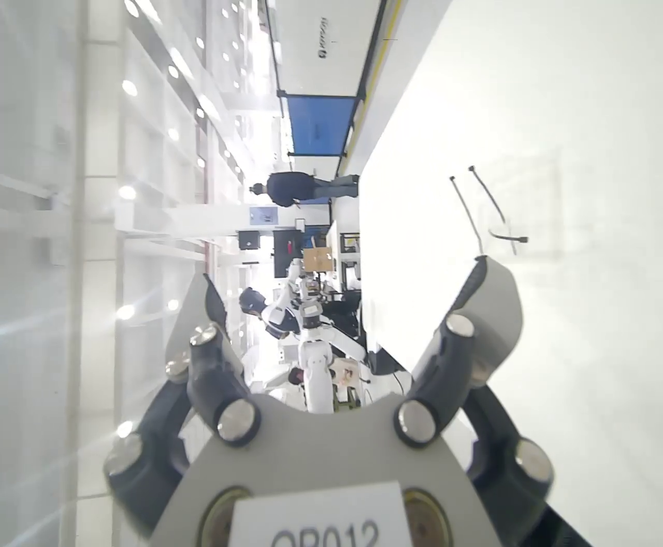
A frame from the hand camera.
Query: Could you estimate how far pixel (392, 142) is from the camera, in m? Round it. Answer in JSON.
Result: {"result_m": 0.5}
Query: For this image, determine the depth of pixel (167, 142). I need it in m. Round it. Answer in JSON.
Result: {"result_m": 3.8}
Query: Can you tell if pixel (561, 289) is more than 0.4 m away from the camera? Answer in JSON.
Result: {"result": false}
Query: At what distance from the camera does pixel (117, 358) appear, in m? Round it. Answer in JSON.
Result: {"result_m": 3.1}
Query: What distance is pixel (81, 88) from the camera at, in m? Round it. Answer in JSON.
Result: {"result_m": 2.6}
Query: depth from camera for pixel (359, 22)
I need it in m. Round it. Answer in JSON.
Result: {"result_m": 1.9}
Query: Any idea how far pixel (359, 22) is from pixel (117, 358), in m? Round it. Answer in JSON.
Result: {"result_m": 4.7}
